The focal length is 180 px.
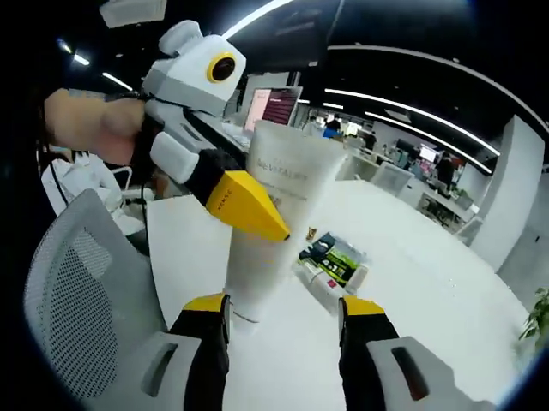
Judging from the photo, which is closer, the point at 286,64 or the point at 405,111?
the point at 286,64

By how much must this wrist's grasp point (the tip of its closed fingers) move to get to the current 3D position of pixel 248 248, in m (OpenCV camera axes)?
(-0.036, -0.032, -0.011)

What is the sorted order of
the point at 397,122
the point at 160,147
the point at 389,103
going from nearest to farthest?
the point at 160,147 → the point at 389,103 → the point at 397,122

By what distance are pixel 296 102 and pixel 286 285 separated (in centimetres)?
56.0

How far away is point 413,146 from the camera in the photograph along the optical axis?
4085mm

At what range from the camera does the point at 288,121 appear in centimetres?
57.2

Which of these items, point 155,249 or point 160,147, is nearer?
point 160,147

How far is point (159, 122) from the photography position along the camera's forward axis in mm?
82

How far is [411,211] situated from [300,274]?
0.853m

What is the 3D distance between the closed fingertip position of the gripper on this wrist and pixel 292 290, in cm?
17.6

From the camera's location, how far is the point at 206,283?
256 mm

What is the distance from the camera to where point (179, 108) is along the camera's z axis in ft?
0.339

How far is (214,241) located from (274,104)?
571 mm

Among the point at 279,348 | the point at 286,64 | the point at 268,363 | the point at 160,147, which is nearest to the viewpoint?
the point at 160,147

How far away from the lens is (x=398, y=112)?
4.135 meters

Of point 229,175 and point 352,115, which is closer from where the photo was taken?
point 229,175

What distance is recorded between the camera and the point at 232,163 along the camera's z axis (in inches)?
3.81

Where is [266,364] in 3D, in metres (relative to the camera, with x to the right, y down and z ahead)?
(-0.024, 0.190, 0.168)

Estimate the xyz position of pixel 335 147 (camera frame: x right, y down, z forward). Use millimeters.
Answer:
(28, -37, 94)

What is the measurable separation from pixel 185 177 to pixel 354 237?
0.469m

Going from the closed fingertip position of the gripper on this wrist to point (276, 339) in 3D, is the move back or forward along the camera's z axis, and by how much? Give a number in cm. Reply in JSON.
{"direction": "forward", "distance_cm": 7.6}

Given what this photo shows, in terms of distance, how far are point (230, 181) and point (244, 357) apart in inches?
8.47

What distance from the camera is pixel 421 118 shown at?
3.660 m

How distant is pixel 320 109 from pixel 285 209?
589.1cm

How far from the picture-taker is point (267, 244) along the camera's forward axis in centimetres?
11.2

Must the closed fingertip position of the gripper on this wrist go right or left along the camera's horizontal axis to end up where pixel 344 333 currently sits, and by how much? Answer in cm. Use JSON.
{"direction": "right", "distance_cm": 1.7}

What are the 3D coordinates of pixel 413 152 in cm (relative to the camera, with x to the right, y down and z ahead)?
(368.1, -175.4, 407.9)
